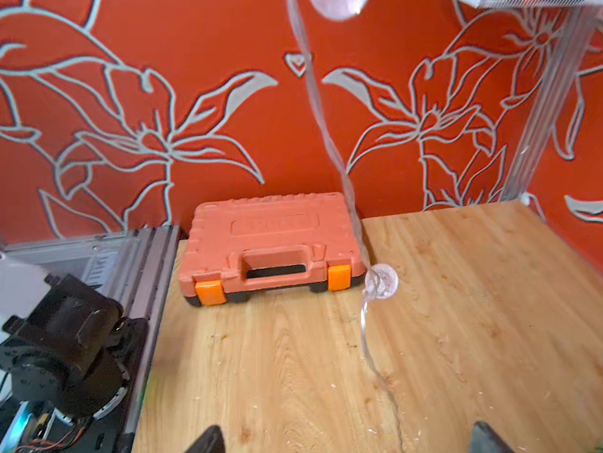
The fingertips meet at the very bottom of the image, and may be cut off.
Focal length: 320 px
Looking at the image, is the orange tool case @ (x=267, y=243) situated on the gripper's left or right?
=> left
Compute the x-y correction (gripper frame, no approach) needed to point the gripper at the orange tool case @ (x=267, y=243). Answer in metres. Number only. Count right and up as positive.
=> [-0.129, -0.117]
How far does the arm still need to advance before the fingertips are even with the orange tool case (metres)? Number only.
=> 0.391
